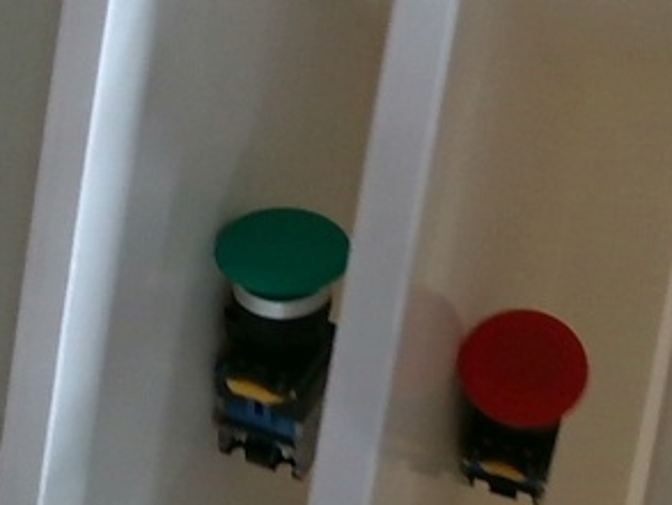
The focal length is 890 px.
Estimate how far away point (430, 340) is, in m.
0.211
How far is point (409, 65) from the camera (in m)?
0.170
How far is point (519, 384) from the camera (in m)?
0.263
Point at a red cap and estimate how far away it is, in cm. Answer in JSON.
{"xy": [519, 366], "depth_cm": 26.5}
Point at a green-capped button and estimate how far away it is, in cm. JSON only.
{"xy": [276, 251], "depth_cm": 24.8}
